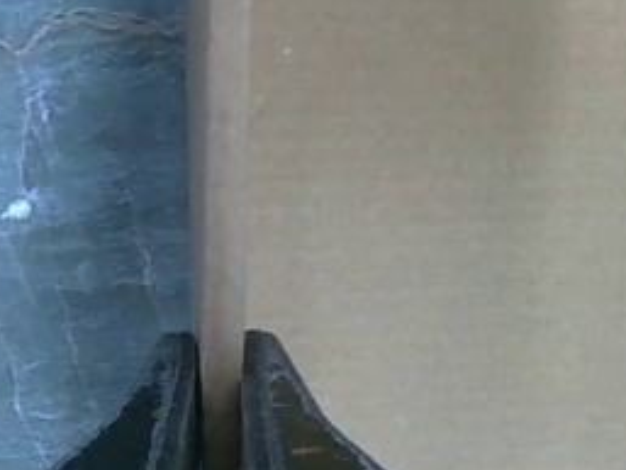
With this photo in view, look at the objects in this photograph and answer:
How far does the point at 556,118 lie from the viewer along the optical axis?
0.192 meters

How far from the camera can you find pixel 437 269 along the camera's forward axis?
191 mm

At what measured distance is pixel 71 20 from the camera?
0.551 feet

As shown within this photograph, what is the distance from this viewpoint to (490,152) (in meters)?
0.190

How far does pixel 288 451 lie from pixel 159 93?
8.8cm

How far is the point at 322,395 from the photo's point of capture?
19.0 centimetres

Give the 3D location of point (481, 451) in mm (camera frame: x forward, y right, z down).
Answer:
(198, 31, 40)

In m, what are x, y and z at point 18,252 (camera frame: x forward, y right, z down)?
(0.172, -0.049, 0.003)

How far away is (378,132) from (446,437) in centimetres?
5.8

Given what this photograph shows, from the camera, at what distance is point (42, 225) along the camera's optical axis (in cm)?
17.2

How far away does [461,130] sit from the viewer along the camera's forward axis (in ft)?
0.617

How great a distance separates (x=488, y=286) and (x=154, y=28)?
0.247 ft

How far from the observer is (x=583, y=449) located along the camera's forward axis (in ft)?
0.665

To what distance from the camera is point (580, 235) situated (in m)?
0.196

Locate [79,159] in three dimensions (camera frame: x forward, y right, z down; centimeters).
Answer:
(17.2, -3.9, -1.2)
